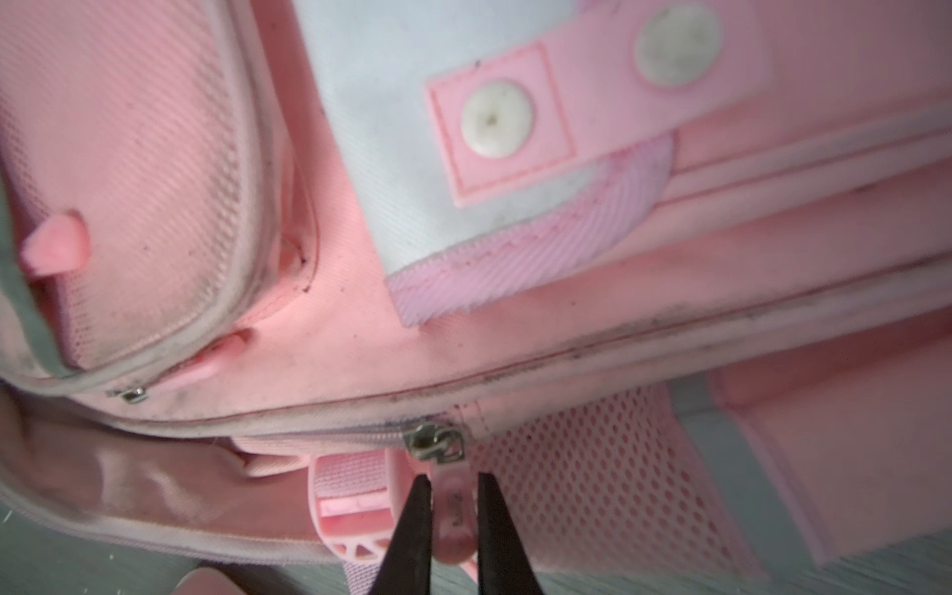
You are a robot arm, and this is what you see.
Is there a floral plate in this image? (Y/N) N
Point to the pink buckle. <355, 505>
